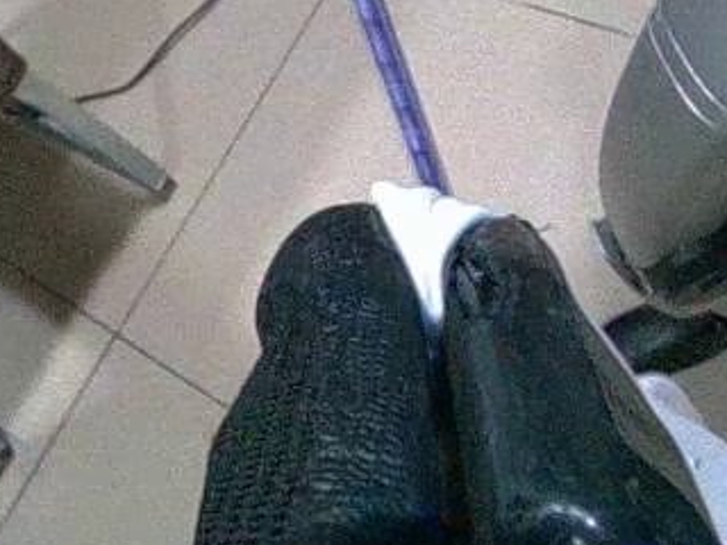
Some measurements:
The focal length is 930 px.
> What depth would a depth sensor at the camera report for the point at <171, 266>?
Roughly 1084 millimeters.
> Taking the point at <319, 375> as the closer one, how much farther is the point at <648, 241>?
420 millimeters more distance.
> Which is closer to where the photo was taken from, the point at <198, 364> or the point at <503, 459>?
The point at <503, 459> sits closer.
